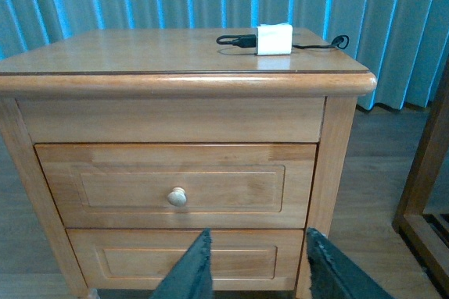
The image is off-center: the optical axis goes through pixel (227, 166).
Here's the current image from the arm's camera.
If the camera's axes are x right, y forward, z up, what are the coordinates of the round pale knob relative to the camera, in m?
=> [-0.072, 0.429, -0.044]
